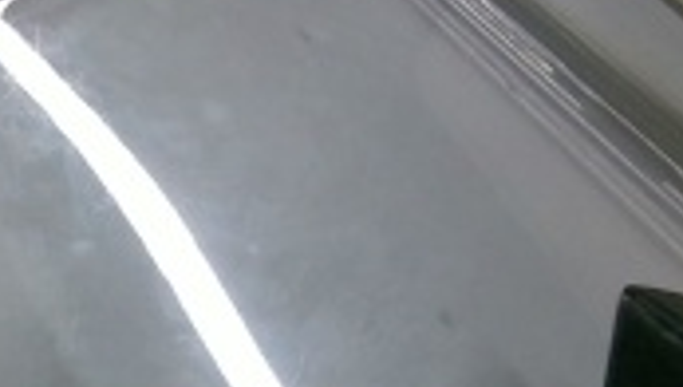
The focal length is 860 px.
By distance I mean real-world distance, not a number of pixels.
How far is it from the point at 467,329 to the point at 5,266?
2.49 inches

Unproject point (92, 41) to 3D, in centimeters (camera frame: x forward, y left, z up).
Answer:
(13.7, 4.0, 2.5)

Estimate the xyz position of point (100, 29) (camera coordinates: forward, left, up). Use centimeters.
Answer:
(13.8, 3.9, 2.7)

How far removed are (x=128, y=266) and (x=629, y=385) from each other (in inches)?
2.50

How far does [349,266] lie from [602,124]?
49 millimetres

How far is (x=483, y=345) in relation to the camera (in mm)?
118

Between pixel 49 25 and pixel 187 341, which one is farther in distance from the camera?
pixel 49 25

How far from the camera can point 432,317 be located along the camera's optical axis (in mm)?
119

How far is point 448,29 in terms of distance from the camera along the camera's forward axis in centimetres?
15.1

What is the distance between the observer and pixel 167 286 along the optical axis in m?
0.114

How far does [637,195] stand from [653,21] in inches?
1.48

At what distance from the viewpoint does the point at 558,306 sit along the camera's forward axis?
0.123 metres

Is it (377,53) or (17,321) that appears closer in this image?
(17,321)

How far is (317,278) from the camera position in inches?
4.69

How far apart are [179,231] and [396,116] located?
0.040m

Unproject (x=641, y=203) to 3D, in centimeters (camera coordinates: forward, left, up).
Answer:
(13.6, -4.3, -0.2)

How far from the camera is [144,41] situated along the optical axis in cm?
13.9

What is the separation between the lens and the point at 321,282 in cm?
11.9

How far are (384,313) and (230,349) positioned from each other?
0.022 metres

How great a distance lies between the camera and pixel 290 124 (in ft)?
0.439

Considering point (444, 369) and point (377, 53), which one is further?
point (377, 53)
